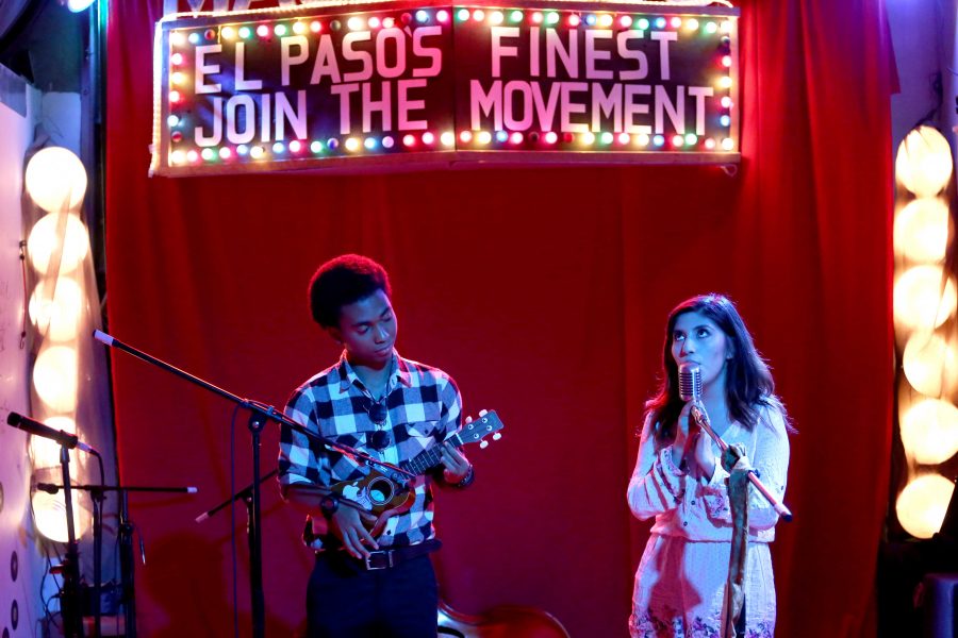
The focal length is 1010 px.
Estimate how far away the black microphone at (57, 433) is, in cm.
362.1
